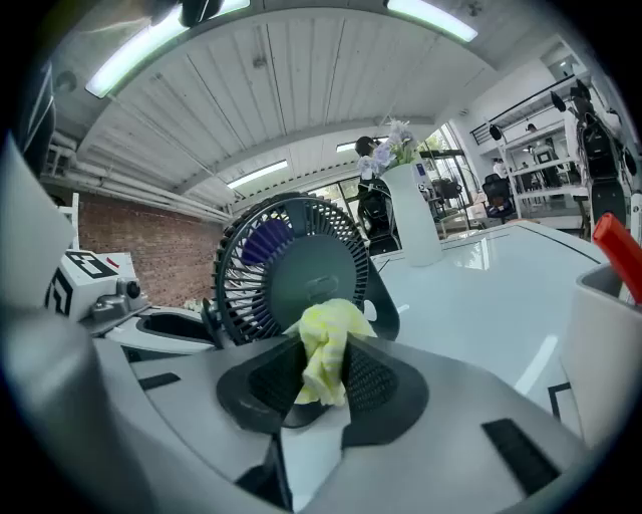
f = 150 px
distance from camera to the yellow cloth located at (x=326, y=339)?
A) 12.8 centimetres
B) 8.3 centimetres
B)
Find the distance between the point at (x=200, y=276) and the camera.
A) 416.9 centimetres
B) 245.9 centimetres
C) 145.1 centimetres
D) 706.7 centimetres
B)
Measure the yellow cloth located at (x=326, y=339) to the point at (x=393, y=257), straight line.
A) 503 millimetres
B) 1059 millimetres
A)
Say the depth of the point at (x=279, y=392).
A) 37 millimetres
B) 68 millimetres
B)
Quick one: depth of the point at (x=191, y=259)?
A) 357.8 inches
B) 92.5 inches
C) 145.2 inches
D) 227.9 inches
B)
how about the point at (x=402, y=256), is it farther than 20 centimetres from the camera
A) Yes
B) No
A)
